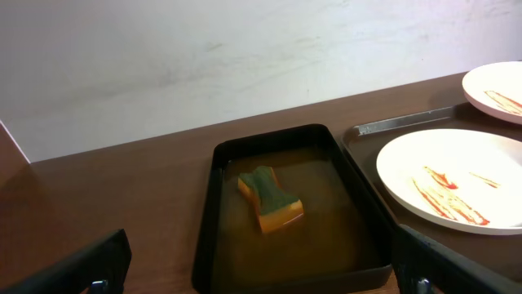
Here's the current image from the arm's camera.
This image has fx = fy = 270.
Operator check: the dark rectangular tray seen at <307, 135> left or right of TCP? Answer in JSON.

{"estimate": "right"}

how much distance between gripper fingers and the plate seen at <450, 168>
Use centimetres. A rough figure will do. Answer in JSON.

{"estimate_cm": 35}

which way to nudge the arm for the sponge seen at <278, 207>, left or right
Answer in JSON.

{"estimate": "right"}

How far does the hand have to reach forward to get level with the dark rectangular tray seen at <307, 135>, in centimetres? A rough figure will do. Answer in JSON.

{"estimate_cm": 34}

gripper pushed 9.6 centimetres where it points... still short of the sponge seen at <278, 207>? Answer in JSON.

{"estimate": true}

